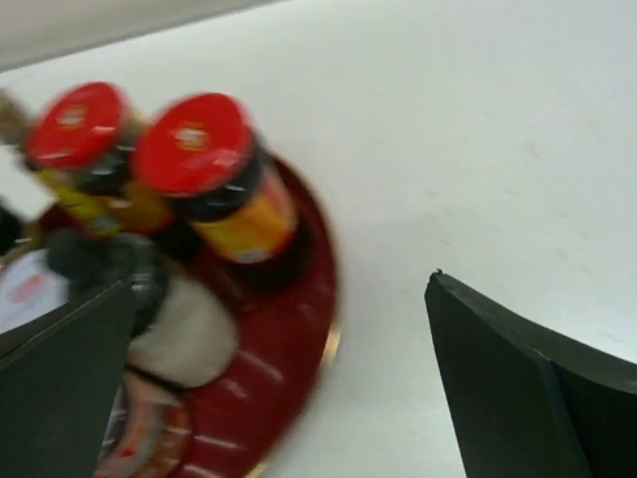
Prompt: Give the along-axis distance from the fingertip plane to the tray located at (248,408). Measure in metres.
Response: 0.040 m

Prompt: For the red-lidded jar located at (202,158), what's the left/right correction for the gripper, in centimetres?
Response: left 4.1 cm

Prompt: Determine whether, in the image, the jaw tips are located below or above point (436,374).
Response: above

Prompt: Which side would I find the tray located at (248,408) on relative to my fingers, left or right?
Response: left

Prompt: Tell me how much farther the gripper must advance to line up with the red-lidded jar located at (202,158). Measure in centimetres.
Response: 10.9 cm

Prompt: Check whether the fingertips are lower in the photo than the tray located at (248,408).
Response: no

